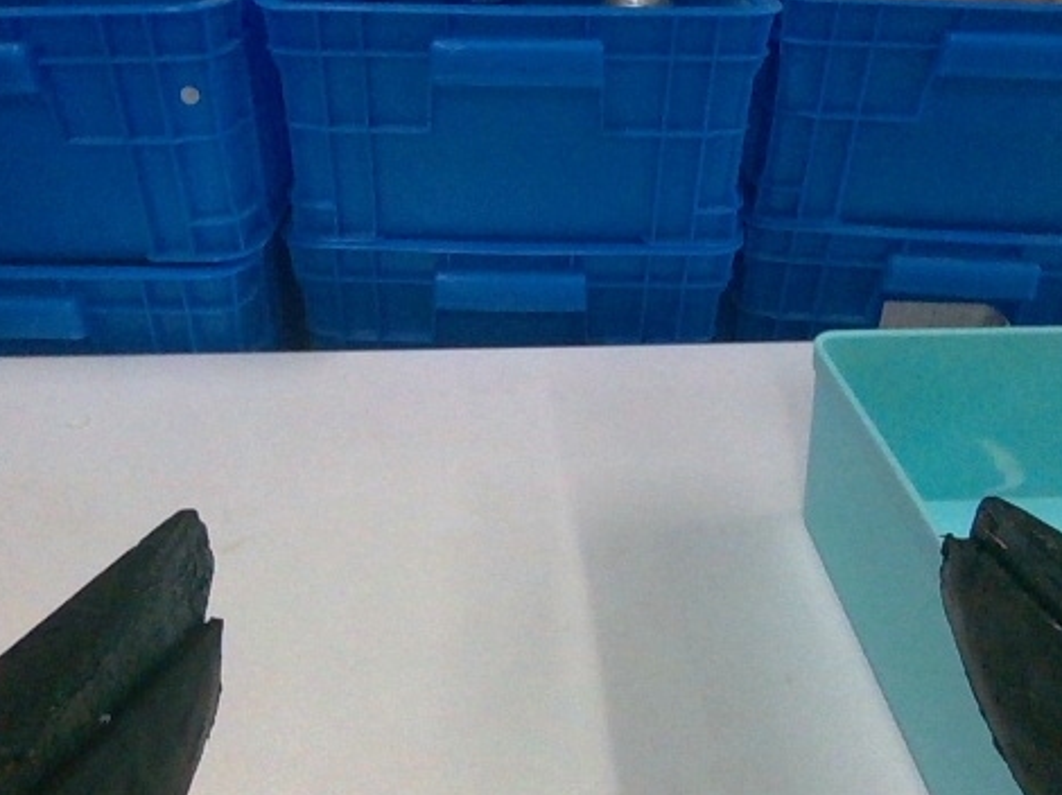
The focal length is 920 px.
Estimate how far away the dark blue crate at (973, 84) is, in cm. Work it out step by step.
Physical size: about 15.6 cm
Endpoints: (966, 227), (978, 1)
Size in pixels = sqrt((978 - 966)^2 + (227 - 1)^2) = 226 px
Distance = focal length * physical size / size in pixels = 920 * 15.6 / 226 = 63.5 cm
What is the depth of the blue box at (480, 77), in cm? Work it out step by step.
Physical size: about 28.8 cm
Endpoints: (283, 77), (751, 77)
Size in pixels = 751 - 283 = 468 px
Distance = focal length * physical size / size in pixels = 920 * 28.8 / 468 = 56.6 cm
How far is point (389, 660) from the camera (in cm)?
38.7
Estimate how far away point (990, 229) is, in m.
0.648
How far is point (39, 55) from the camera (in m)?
0.511
